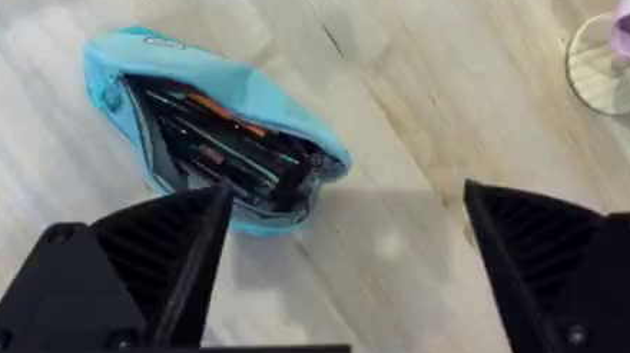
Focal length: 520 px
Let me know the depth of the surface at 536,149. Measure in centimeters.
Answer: Estimated at 49.9 cm.
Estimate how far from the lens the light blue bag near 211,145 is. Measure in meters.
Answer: Depth: 0.439 m.
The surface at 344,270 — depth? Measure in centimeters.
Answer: Roughly 48.7 cm.
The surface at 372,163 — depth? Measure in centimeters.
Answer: Somewhere near 48.6 cm.
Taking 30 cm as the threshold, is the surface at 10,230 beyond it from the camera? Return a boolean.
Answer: True
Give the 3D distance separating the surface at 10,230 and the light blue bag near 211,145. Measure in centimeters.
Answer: My estimate is 18.8 cm.
